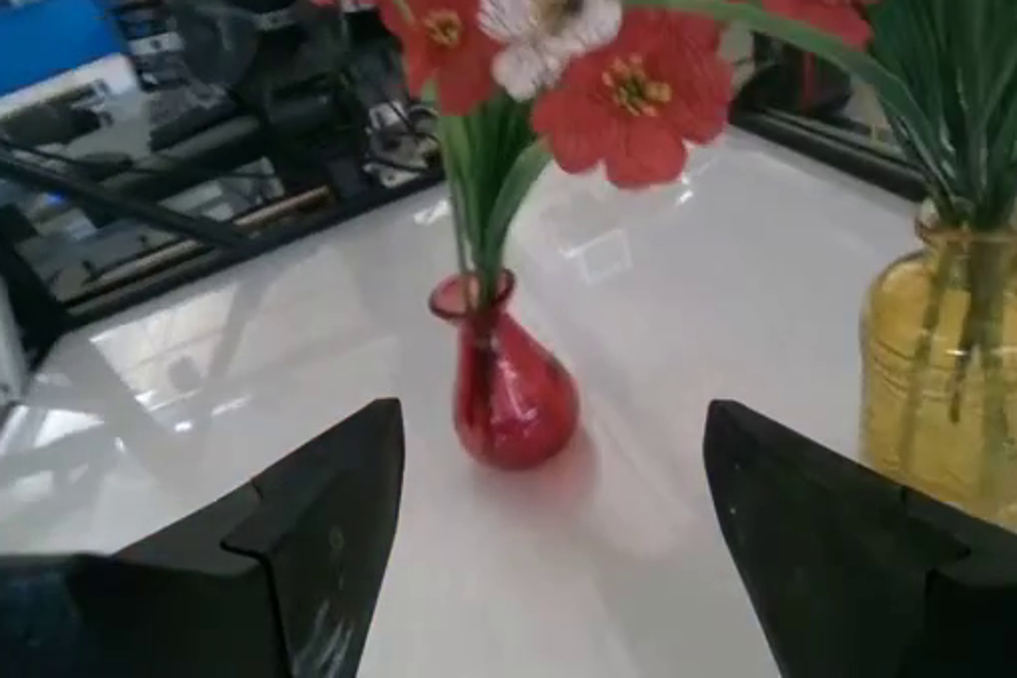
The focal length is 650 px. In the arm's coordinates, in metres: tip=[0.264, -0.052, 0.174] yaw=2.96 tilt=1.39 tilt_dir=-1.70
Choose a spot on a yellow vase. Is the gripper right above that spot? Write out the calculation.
Yellow vase: at (969, 386)
Where the gripper would land: below the picture
Gap right in the picture ≈ 0.125 m
Gap up in the picture ≈ 0.092 m
Picture right, in the arm's axes = (cos(yaw), sin(yaw)) = (cos(2.96), sin(2.96)) = (-0.984, 0.181)
Picture up, in the arm's axes = (-sin(yaw), cos(yaw)) = (-0.181, -0.984)
Move = gap right · picture right + gap up · picture up = 0.125 · (-0.984, 0.181) + 0.092 · (-0.181, -0.984) = (-0.140, -0.068) m
Goal = tip + move = (0.264, -0.052) + (-0.140, -0.068) = (0.124, -0.120) m
Distance to move = √((-0.140)² + (-0.068)²) = 0.156 m
Lined up (within 0.02 m)? 0.156 ≥ 0.02, so no
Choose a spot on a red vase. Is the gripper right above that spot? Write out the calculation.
Red vase: at (510, 398)
Where the gripper would land: below the picture
Gap right in the picture ≈ -0.044 m
Gap up in the picture ≈ 0.173 m
Picture right, in the arm's axes = (cos(yaw), sin(yaw)) = (cos(2.96), sin(2.96)) = (-0.984, 0.181)
Picture up, in the arm's axes = (-sin(yaw), cos(yaw)) = (-0.181, -0.984)
Move = gap right · picture right + gap up · picture up = -0.044 · (-0.984, 0.181) + 0.173 · (-0.181, -0.984) = (0.012, -0.178) m
Goal = tip + move = (0.264, -0.052) + (0.012, -0.178) = (0.276, -0.230) m
Distance to move = √(0.012² + (-0.178)²) = 0.178 m
Lined up (within 0.02 m)? 0.178 ≥ 0.02, so no
